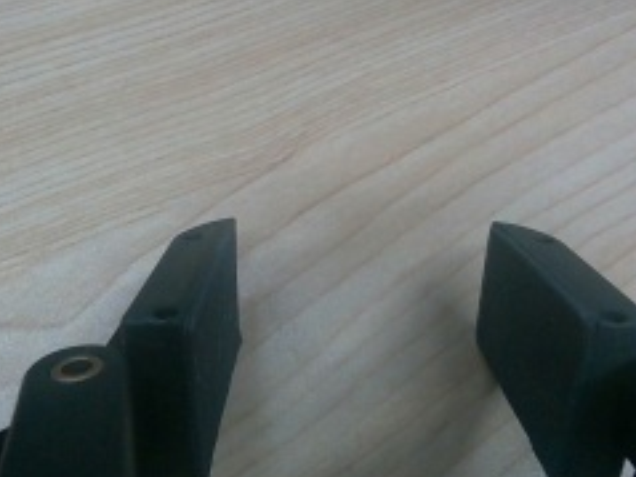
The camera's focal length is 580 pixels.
Q1. The spot at x=89, y=331 or the spot at x=288, y=49, farther from camera?
A1. the spot at x=288, y=49

Q2. quick check: the spot at x=272, y=451 or the spot at x=195, y=89 closer to cam?
A2. the spot at x=272, y=451

Q3. What is the depth value of the spot at x=485, y=126?
A3. 13.8 cm

Q4. Depth reading at the spot at x=387, y=190?
A4. 12.8 cm

Q5. How far does the camera sit from the spot at x=91, y=153?
A5. 13.2 cm

